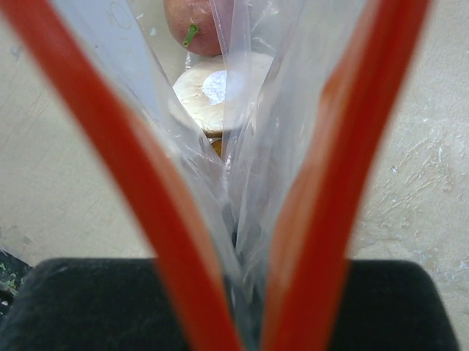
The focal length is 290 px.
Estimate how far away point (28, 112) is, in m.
0.272
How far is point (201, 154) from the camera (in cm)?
19.2
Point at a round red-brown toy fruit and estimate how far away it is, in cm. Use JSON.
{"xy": [189, 17], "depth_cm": 17.9}
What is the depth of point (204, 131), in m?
0.182
